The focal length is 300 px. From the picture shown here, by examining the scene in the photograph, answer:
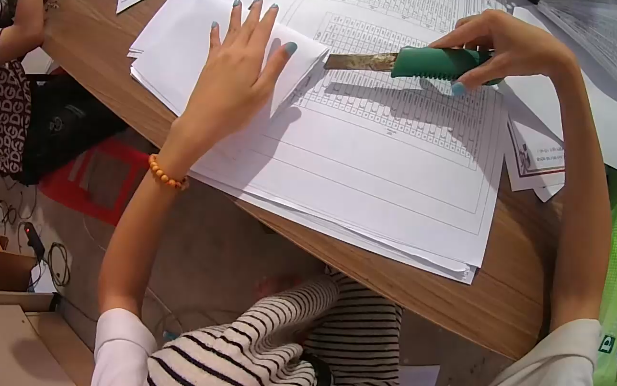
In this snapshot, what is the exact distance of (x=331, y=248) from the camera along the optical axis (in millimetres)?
249

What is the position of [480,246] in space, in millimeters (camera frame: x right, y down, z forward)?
(157, 52, 235)

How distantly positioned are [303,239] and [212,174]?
0.105 m

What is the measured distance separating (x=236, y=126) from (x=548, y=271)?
33.2 centimetres

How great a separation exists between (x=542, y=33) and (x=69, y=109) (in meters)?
0.954

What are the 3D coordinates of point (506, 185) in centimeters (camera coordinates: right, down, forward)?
(19.6, -0.2, 24.5)

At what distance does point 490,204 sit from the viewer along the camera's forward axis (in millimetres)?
243

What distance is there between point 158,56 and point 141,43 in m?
0.051

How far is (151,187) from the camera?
0.750ft

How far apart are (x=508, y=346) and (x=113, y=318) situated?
37.1 cm

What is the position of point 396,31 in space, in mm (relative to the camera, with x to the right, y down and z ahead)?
(101, -177, 284)

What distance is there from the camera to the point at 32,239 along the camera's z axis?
1.006 meters

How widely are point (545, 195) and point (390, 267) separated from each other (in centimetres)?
18.7

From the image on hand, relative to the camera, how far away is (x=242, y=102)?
0.228 meters

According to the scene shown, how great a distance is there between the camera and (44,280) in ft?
2.996

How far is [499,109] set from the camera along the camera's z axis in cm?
26.0

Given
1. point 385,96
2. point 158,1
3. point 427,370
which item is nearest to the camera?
point 385,96

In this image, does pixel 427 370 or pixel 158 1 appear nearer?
pixel 158 1

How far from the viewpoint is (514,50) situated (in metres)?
0.174

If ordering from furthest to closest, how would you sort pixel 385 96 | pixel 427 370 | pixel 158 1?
pixel 427 370, pixel 158 1, pixel 385 96

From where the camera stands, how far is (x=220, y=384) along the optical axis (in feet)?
0.481
